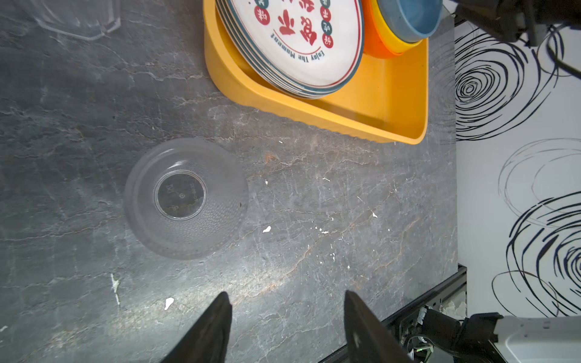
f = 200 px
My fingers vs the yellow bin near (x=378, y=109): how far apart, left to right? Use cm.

17.2 centimeters right, more or less.

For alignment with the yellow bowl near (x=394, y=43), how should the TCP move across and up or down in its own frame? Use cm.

It's 15.4 centimeters right and 12.6 centimeters up in the gripper's frame.

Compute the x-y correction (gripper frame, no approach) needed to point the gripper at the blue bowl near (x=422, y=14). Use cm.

The in-plane displacement from the gripper axis to the blue bowl near (x=422, y=14) amounts to 20.5 centimeters right and 16.5 centimeters up.

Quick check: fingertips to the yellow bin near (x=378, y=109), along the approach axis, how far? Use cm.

Something like 33.1 centimeters.

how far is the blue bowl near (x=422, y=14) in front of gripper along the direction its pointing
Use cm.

Approximately 31.3 centimeters.

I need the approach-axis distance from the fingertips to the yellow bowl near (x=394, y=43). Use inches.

Approximately 10.9 inches.

